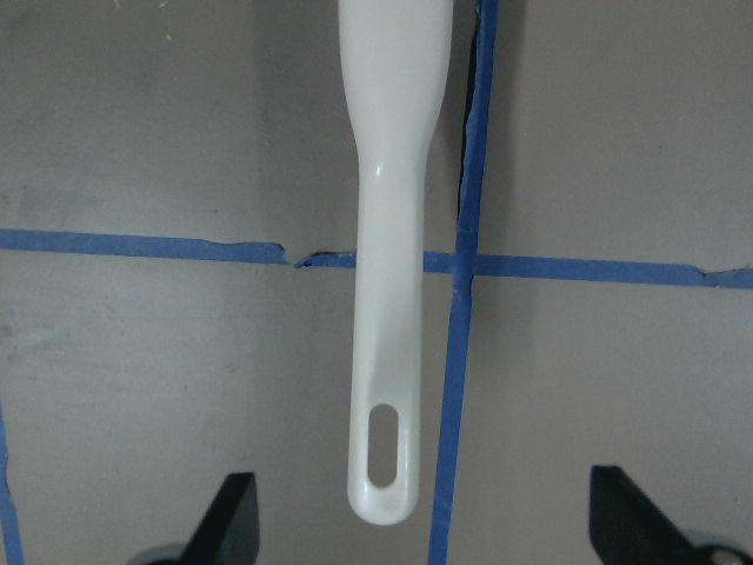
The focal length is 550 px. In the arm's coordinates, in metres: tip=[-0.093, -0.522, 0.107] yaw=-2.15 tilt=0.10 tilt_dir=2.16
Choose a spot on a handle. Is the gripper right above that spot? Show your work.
Handle: at (393, 40)
Going straight down, the gripper lands at: (417, 447)
Error right in the picture ≈ -0.006 m
Error up in the picture ≈ 0.131 m
Picture right, in the arm's axes = (cos(yaw), sin(yaw)) = (cos(-2.15), sin(-2.15)) = (-0.547, -0.837)
Picture up, in the arm's axes = (-sin(yaw), cos(yaw)) = (0.837, -0.547)
Move = error right × picture right + error up × picture up = -0.006 × (-0.547, -0.837) + 0.131 × (0.837, -0.547) = (0.113, -0.067) m
New position = tip + move = (-0.093, -0.522) + (0.113, -0.067) = (0.020, -0.589) m
Distance to move = √(0.113² + (-0.067)²) = 0.131 m
Lined up (within 0.02 m)? 0.131 ≥ 0.02, so no
